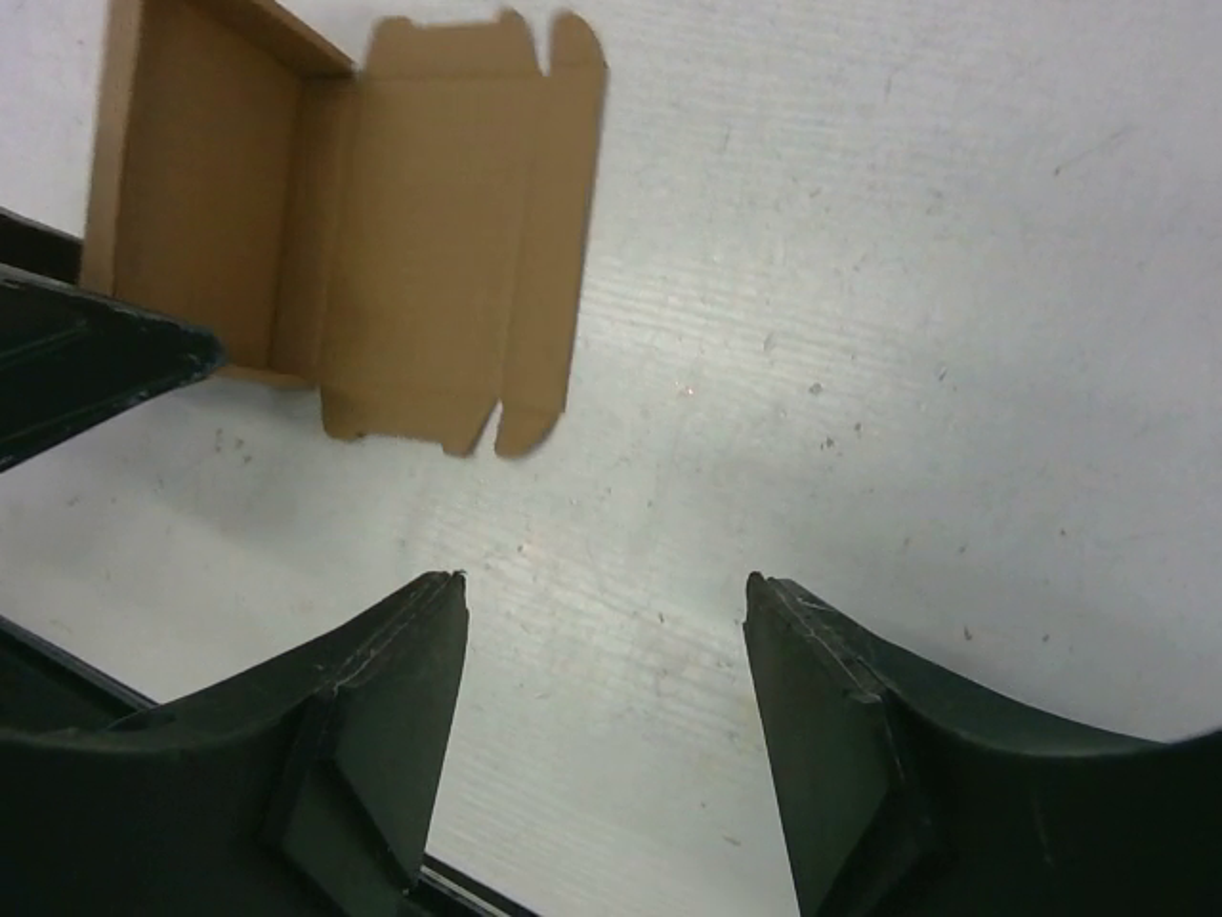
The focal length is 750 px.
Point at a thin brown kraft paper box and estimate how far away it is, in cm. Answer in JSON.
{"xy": [371, 228], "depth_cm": 29.4}
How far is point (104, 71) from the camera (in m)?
0.229
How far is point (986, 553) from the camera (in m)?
0.227
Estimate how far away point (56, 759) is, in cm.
4.1
